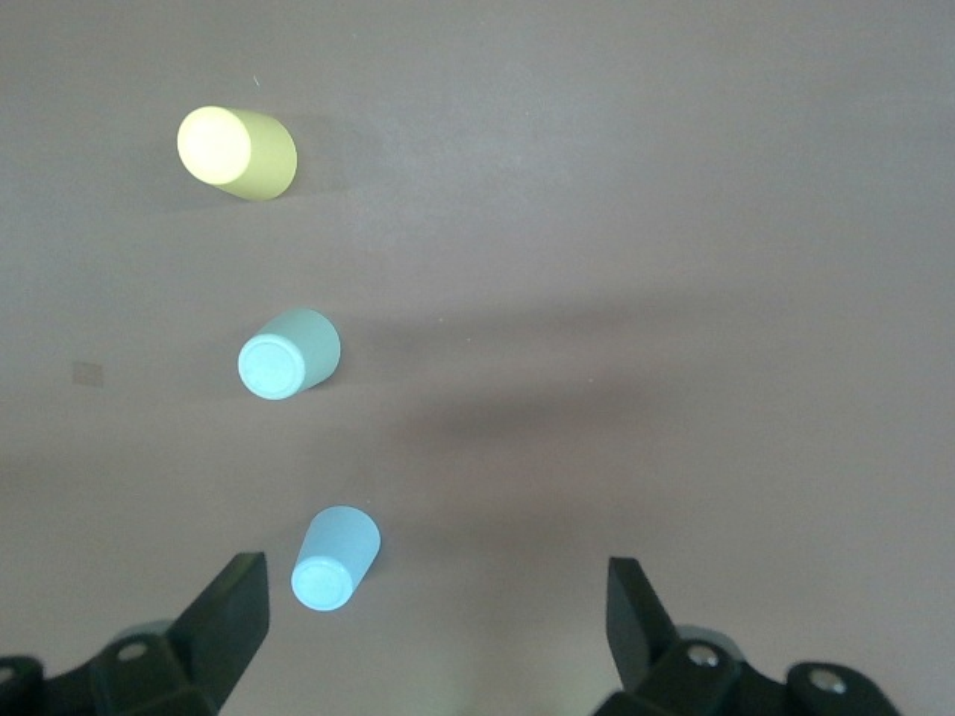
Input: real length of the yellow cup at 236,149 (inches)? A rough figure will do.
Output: 4
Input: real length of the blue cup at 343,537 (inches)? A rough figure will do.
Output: 4
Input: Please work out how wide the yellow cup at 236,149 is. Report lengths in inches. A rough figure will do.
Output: 3
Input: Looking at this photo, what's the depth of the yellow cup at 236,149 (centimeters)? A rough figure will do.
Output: 44
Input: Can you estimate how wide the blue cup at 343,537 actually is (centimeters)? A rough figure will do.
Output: 7
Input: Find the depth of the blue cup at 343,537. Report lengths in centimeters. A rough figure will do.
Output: 56
